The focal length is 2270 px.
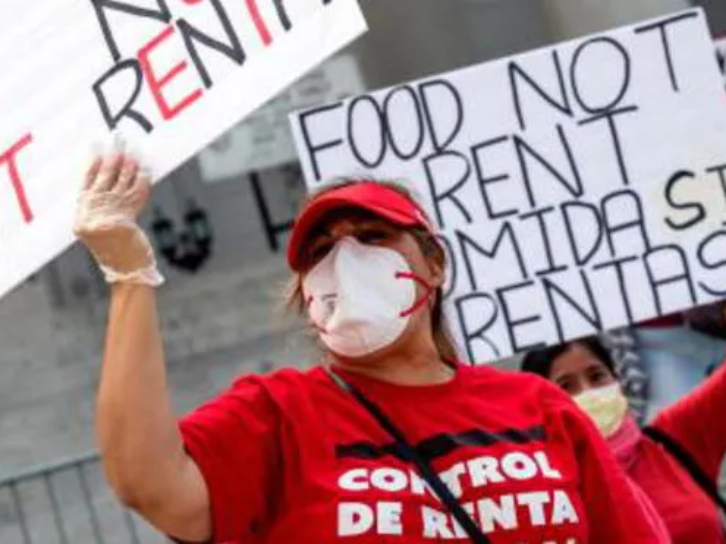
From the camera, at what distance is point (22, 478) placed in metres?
8.81

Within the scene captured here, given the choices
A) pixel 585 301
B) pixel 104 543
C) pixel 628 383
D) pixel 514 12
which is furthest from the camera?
pixel 514 12

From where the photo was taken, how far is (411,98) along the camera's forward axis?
5624 millimetres

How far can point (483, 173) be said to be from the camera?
5629mm

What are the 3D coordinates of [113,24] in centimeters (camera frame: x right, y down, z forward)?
(-35, -35, 321)

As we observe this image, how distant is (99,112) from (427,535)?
792mm

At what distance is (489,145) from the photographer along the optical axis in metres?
5.64

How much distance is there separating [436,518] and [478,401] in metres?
0.23

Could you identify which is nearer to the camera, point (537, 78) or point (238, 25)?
point (238, 25)

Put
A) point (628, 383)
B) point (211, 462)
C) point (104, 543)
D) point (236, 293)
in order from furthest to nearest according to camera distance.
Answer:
point (236, 293)
point (104, 543)
point (628, 383)
point (211, 462)

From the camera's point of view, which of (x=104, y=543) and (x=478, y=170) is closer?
(x=478, y=170)

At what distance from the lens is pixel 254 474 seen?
2744mm

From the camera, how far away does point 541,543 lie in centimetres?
284

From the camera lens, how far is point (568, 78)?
5642 millimetres

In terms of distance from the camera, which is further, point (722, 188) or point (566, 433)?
point (722, 188)

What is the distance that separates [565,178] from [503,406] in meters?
2.71

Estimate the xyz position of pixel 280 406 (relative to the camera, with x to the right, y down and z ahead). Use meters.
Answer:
(-0.10, 0.17, 2.81)

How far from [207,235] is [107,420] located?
11.1 meters

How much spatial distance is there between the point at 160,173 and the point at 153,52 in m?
0.42

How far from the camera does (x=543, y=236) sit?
18.3 feet

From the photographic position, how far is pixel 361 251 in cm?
296

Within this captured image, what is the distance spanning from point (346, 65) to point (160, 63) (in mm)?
10755

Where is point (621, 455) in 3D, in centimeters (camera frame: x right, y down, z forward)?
(51, 36, 444)
